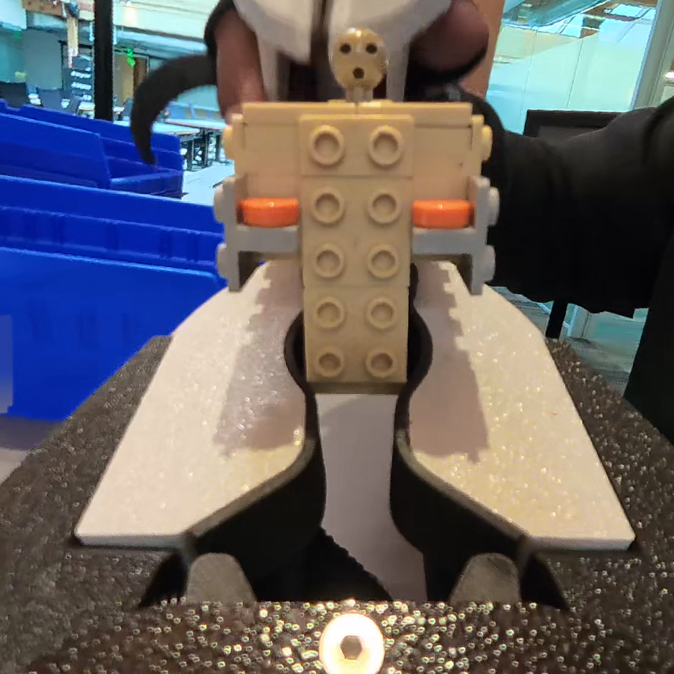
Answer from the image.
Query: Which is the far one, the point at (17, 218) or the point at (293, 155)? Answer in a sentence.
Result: The point at (17, 218) sits farther back.
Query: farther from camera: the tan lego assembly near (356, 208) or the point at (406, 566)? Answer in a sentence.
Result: I think the point at (406, 566).
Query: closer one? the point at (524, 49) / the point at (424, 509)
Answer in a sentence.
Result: The point at (424, 509) is nearer.
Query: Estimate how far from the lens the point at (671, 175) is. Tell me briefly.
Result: About 13.4 inches from the camera.
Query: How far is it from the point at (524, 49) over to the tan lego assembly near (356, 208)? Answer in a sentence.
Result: That's roughly 213.0 inches.
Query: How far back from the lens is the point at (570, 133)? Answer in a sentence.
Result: Its depth is about 33.2 inches.
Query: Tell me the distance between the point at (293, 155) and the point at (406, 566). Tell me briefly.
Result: Around 8.6 inches.
